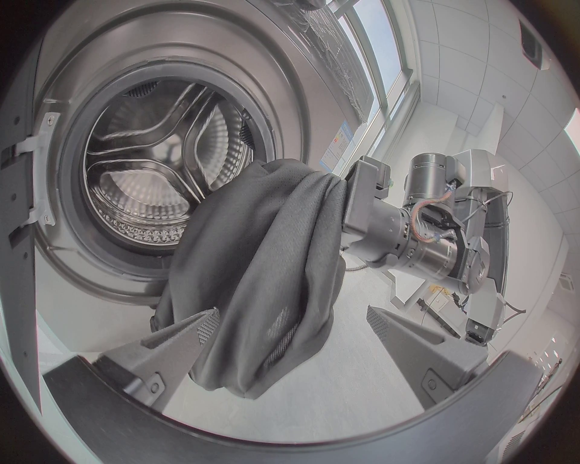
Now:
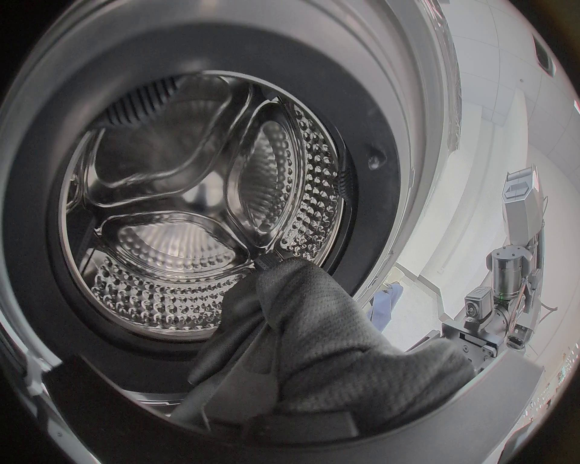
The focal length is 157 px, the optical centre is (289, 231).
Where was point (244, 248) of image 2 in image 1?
[196, 200]
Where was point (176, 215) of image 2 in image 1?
[146, 164]
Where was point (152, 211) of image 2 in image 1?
[128, 159]
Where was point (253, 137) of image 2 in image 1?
[210, 111]
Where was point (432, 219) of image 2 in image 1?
hidden
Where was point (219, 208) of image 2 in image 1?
[179, 164]
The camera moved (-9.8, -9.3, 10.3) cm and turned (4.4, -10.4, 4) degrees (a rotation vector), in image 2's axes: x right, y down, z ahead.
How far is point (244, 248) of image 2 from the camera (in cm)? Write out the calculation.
Same point in image 1: (196, 200)
Lens distortion: too large to triangulate
Depth by eye: about 43.2 cm
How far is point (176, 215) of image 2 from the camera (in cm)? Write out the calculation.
Same point in image 1: (146, 164)
Lens distortion: too large to triangulate
Depth by eye: about 28.4 cm
